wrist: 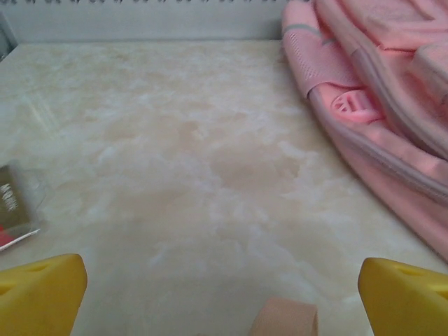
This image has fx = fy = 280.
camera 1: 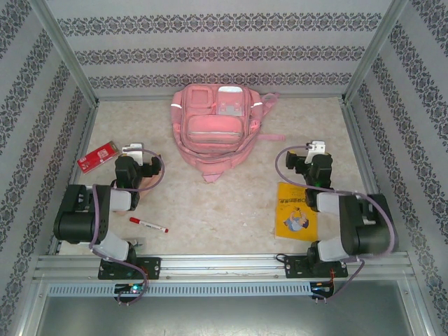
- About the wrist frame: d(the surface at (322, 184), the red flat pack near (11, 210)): 0.224 m
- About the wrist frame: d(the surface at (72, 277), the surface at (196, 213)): 0.111 m
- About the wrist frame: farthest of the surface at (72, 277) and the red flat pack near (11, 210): The red flat pack near (11, 210)
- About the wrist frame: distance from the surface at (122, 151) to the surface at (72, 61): 0.191 m
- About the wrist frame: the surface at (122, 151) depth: 0.235 m
